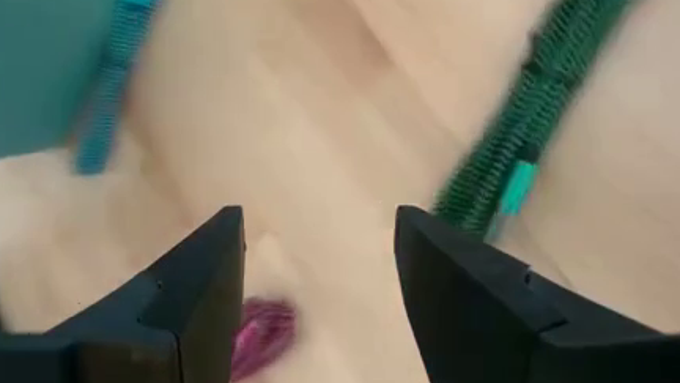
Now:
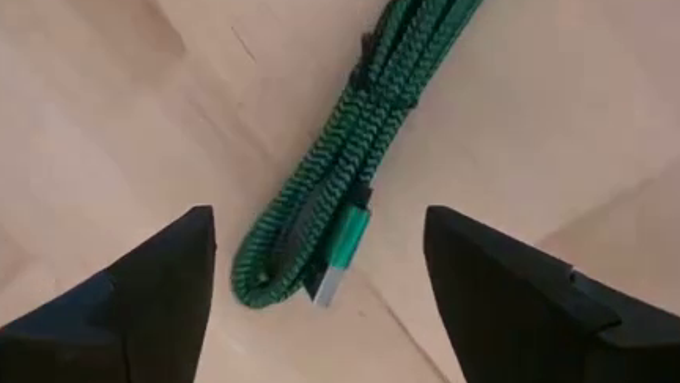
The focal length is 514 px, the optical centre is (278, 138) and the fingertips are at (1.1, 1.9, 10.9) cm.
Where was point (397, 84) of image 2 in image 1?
[559, 63]
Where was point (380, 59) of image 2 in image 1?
[545, 47]
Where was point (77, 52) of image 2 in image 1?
[316, 72]
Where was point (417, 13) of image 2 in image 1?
[575, 6]
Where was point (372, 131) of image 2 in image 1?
[539, 104]
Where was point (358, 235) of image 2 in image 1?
[527, 187]
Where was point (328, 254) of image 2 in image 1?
[499, 204]
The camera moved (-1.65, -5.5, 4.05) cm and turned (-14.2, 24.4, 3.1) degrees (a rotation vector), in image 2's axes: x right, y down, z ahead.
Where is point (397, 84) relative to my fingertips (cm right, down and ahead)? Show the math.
In image 1: (559, 63)
Lens distortion: small
With the camera's turn undone = (559, 63) rotated by (14.2, -24.4, -3.1) degrees = (318, -67)
Disparity in y = -67 - 84 = -151 px
Pixels from centre = -67 - 138 = -205 px
Depth = (focal length * move down - pixels from centre * move ahead) / disparity = (514 * (-5.5) - (-205) * 4.05) / (-151) = (-2827 - (-830.25)) / (-151) = -1996.75 / (-151) = 13.2 cm
Right of the camera = (x - centre x) * depth / focal length = (397 - 278) * 13.2 / 514 = 3.1 cm
Down from the camera = (y - centre y) * depth / focal length = (84 - 138) * 13.2 / 514 = -1.4 cm
From the fingertips = (right, down, depth) - fingertips = (3.1, -1.4, 13.2) - (1.1, 1.9, 10.9) = (2.0, -3.3, 2.3) cm
Between the fingers? no
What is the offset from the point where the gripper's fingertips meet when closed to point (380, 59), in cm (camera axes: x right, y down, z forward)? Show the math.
In image 1: (545, 47)
Lens distortion: small
With the camera's turn undone = (545, 47) rotated by (14.2, -24.4, -3.1) degrees = (306, -84)
Disparity in y = -84 - 59 = -143 px
Pixels from centre = -84 - 138 = -222 px
Depth = (focal length * move down - pixels from centre * move ahead) / disparity = (514 * (-5.5) - (-222) * 4.05) / (-143) = (-2827 - (-899.1)) / (-143) = -1927.9 / (-143) = 13.5 cm
Right of the camera = (x - centre x) * depth / focal length = (380 - 278) * 13.5 / 514 = 2.7 cm
Down from the camera = (y - centre y) * depth / focal length = (59 - 138) * 13.5 / 514 = -2.1 cm
From the fingertips = (right, down, depth) - fingertips = (2.7, -2.1, 13.5) - (1.1, 1.9, 10.9) = (1.6, -4.0, 2.6) cm
Between the fingers? no
